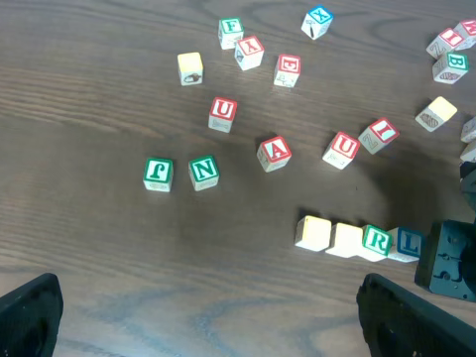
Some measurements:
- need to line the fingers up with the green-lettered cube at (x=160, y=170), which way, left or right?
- I'd say left.
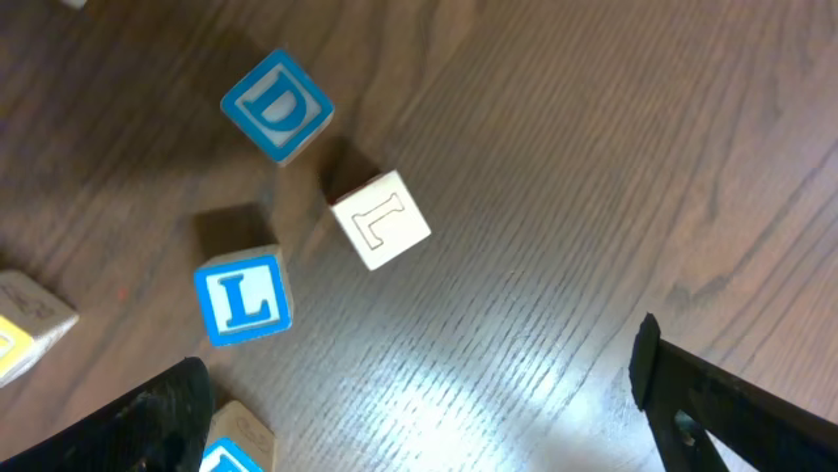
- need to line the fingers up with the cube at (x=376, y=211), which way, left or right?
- I'd say left.
